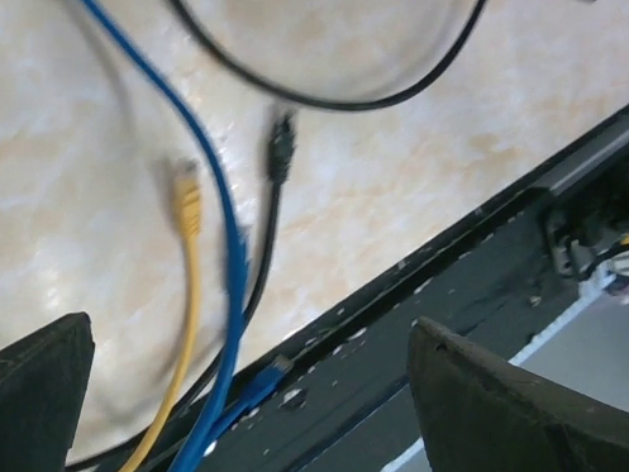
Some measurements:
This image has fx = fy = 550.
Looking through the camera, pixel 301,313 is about 35.7 centimeters away.
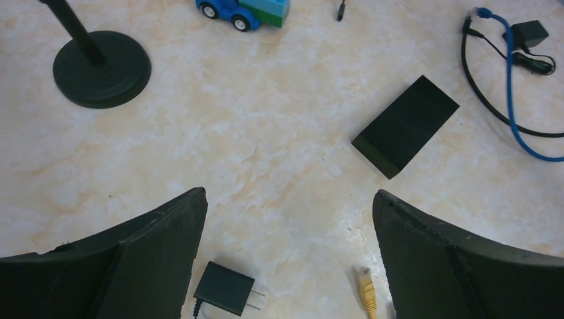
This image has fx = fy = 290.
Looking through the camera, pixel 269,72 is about 39.2 centimeters away.
